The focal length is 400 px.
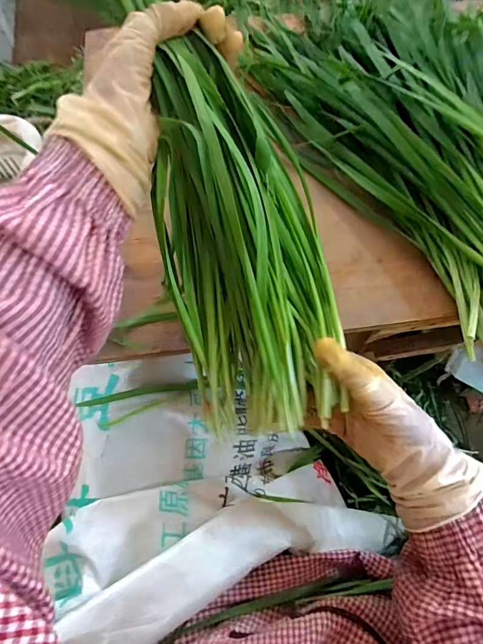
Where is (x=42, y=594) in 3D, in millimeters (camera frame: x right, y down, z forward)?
(-96, 131, 192)

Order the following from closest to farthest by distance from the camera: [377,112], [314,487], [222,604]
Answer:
[222,604], [377,112], [314,487]

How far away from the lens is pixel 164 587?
0.321m

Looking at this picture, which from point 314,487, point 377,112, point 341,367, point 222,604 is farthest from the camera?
point 314,487

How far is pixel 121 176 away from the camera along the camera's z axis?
0.783 ft

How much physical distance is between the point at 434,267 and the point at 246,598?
34.2 cm

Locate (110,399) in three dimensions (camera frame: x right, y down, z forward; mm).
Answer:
(-133, 79, 406)

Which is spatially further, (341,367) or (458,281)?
(458,281)

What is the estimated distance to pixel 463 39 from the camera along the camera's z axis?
400mm

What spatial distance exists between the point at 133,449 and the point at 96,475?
4.1 cm

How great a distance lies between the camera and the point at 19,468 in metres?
0.186

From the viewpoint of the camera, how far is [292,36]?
488mm

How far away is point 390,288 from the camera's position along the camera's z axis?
374 millimetres

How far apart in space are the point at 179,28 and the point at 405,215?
247 mm

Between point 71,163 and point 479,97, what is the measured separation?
1.206 feet

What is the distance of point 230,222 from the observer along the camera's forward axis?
26.6 cm

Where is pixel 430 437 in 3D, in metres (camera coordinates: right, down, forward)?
(0.125, 0.077, 0.264)

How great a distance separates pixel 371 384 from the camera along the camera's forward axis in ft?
0.873

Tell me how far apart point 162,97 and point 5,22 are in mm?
1206

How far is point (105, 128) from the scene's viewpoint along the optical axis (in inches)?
9.18

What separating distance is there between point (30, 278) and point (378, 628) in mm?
363

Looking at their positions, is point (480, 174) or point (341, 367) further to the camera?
point (480, 174)

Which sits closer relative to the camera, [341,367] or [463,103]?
[341,367]
